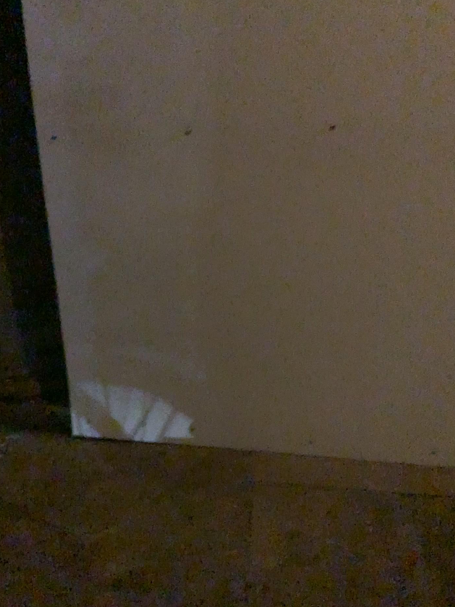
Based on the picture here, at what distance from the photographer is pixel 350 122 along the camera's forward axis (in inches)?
56.8

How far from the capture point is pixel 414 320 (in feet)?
5.42

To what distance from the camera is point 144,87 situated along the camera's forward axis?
146 centimetres

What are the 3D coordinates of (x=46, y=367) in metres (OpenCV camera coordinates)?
(-0.69, 0.24, 1.99)

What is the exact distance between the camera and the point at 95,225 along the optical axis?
5.38ft

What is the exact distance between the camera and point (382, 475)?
5.77 ft

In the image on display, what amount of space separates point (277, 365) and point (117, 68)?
1.03m

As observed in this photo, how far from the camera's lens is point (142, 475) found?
176 centimetres

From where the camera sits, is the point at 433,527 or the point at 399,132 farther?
the point at 433,527

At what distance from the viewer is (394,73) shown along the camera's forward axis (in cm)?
138

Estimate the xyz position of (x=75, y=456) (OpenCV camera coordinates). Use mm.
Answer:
(-533, 535, 1850)

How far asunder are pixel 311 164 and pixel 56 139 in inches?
29.6

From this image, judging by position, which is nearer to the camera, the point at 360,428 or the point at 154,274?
the point at 154,274

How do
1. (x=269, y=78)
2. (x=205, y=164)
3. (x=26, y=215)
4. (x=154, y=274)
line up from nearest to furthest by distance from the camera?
(x=269, y=78), (x=205, y=164), (x=154, y=274), (x=26, y=215)

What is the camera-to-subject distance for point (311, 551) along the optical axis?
1.48 metres

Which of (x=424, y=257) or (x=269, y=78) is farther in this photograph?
(x=424, y=257)

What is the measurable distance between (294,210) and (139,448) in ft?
3.28

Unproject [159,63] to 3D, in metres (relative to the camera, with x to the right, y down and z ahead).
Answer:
(-0.19, -0.65, 1.43)

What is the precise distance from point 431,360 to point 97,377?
114cm

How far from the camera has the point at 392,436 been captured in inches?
71.5

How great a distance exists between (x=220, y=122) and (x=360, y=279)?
2.06 feet

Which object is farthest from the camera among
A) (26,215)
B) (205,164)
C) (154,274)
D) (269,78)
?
(26,215)

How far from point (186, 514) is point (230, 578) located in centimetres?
25
